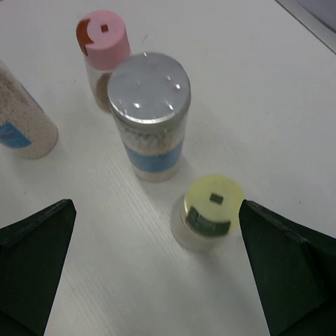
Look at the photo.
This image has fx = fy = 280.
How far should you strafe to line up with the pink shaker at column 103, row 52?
Left: 49 mm
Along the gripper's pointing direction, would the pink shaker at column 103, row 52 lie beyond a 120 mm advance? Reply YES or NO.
YES
